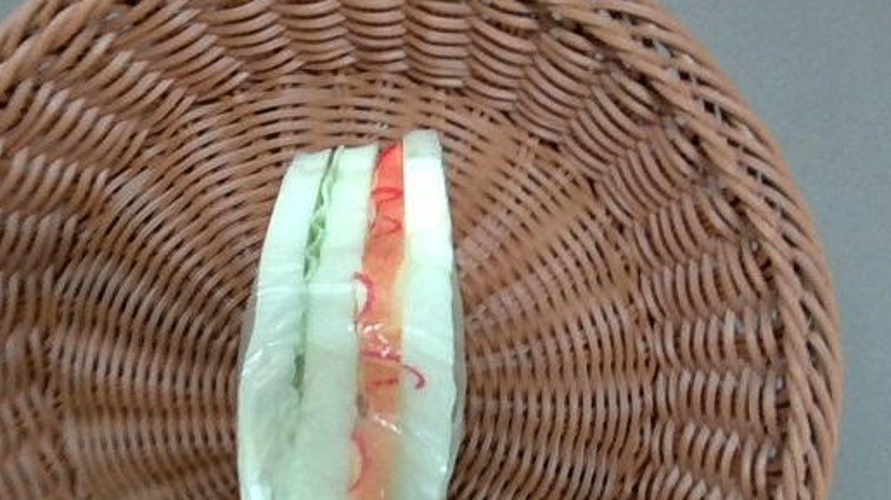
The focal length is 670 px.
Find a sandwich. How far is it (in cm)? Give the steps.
Position in the image: (353, 400)
Edges: (237, 428), (461, 428)
Span in pixels = 461 − 237 = 224 px
Real span ≈ 5.2 cm
Distance = focal length × real span ÷ span in pixels = 670 × 5.2 ÷ 224 = 15.6 cm
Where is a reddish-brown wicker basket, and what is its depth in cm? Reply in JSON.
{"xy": [44, 331], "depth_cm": 24.1}
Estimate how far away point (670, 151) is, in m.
0.192
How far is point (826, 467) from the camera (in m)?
0.192
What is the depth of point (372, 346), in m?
0.161
